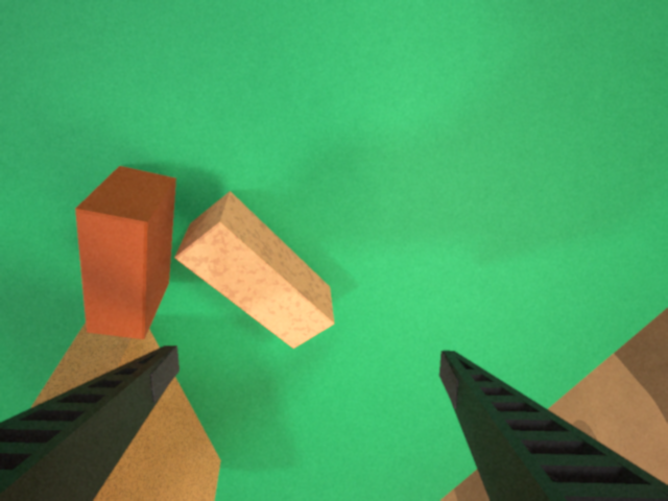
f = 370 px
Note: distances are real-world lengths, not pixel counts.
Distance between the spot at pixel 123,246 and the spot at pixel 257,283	1.9 inches
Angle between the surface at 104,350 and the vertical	0 degrees
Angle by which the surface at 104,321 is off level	0 degrees
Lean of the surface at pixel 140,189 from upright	0 degrees
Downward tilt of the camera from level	55 degrees
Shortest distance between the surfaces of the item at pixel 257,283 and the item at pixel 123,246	0.3 inches
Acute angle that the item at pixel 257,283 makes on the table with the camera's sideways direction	53 degrees
